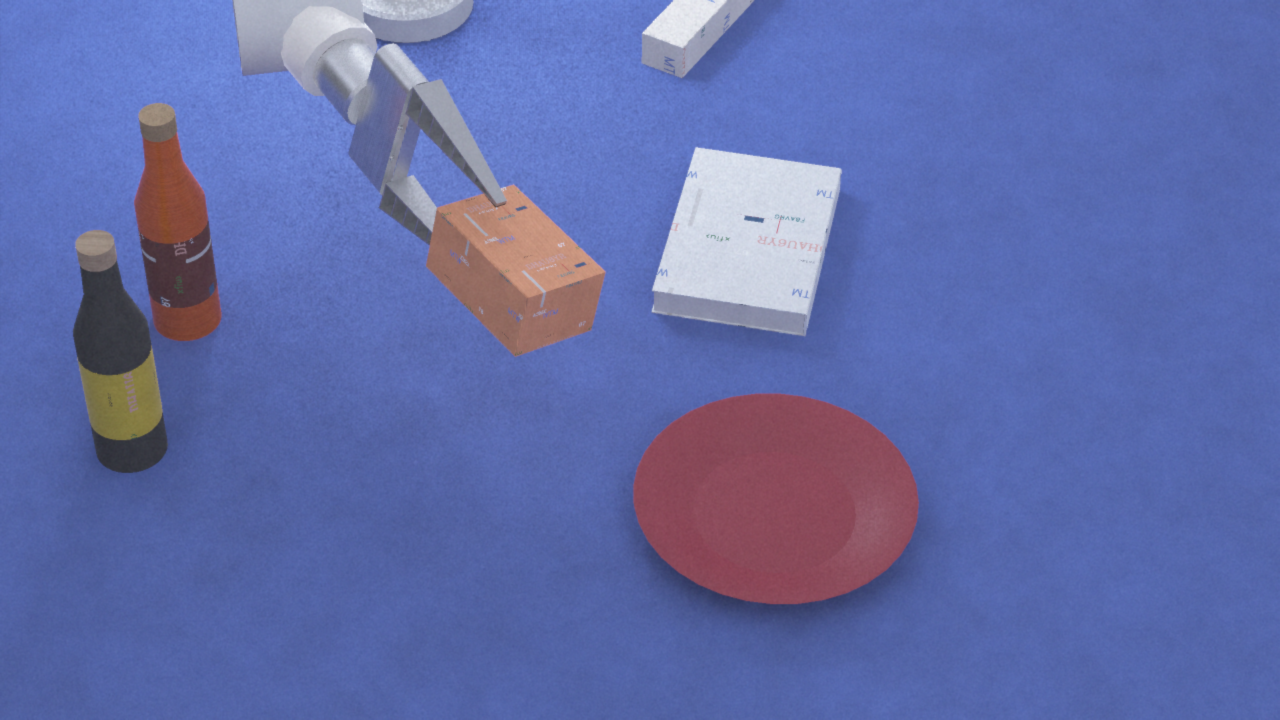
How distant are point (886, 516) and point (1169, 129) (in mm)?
608

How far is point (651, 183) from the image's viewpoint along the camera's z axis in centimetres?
239.1

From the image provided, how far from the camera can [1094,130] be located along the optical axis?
8.061ft

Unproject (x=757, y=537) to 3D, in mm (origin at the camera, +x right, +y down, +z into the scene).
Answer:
(96, 145, 2069)

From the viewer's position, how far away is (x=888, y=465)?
82.98 inches

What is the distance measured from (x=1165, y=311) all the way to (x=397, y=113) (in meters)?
0.712

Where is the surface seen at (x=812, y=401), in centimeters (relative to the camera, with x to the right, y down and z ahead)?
(14.7, 3.5, 215.3)

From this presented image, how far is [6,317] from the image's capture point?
2.247 meters

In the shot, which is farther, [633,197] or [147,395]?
[633,197]

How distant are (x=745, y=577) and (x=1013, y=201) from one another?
0.545 m

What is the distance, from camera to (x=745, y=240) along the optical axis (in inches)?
90.32

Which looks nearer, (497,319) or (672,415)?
(497,319)

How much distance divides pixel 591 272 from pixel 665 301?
22.6cm

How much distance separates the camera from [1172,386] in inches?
86.87

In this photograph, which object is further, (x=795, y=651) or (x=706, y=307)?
(x=706, y=307)

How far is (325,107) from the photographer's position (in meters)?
2.465

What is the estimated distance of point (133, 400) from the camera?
2.060m
